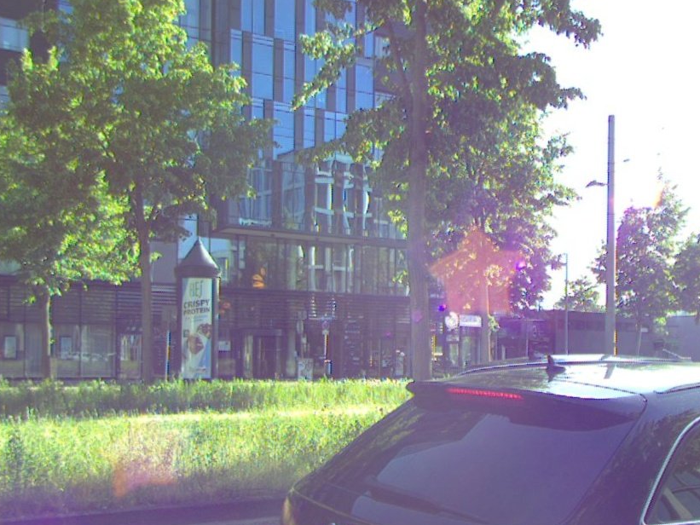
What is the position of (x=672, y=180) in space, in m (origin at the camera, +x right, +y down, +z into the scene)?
(17.01, -4.14, 44.78)

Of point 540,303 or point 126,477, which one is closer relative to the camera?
point 126,477

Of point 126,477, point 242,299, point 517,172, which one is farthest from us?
point 242,299

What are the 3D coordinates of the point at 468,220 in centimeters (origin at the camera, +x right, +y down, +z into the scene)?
(337, -113, 2396)

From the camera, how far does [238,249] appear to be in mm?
58902

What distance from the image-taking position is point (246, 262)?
5859 cm

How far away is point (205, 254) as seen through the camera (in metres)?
30.1

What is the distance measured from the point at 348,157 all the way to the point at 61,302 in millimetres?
36674

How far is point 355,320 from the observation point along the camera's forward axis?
50617mm

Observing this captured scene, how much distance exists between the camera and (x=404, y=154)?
966 centimetres

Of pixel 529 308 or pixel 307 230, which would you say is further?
pixel 307 230

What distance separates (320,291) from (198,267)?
2070 centimetres

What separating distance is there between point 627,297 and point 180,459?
4162 cm

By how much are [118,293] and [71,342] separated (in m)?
3.41

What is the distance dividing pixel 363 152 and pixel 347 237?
137ft

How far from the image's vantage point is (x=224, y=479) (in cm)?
749

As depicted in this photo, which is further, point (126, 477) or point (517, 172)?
point (517, 172)

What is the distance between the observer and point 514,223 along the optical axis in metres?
24.1

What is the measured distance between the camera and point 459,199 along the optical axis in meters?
22.1

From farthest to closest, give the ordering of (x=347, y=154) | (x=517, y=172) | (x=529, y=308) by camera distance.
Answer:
1. (x=529, y=308)
2. (x=517, y=172)
3. (x=347, y=154)

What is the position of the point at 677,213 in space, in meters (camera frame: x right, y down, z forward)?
(17.00, -2.41, 43.88)

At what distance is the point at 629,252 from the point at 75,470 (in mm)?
40303

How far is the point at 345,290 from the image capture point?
51243mm
